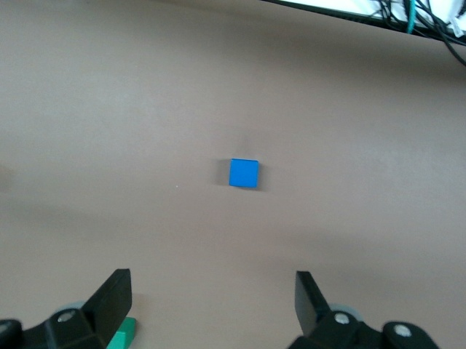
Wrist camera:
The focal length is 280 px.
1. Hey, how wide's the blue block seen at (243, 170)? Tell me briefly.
Edge to edge, the blue block seen at (243, 170) spans 2.0 inches.
